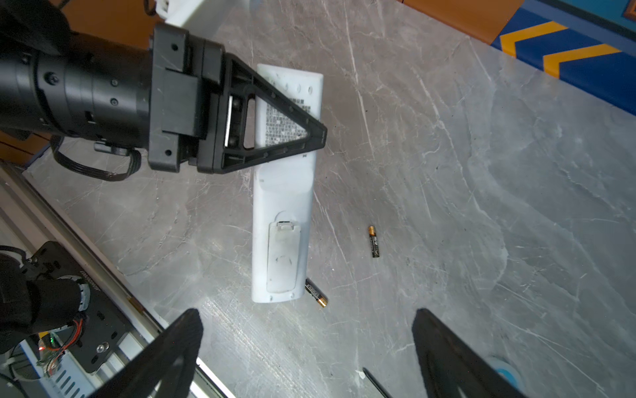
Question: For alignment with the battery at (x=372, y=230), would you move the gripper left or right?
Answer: Confirmed: right.

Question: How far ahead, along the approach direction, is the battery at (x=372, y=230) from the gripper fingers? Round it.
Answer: Close to 8 in.

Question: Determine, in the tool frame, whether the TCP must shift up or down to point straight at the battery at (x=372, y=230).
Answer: It's down in the gripper's frame.

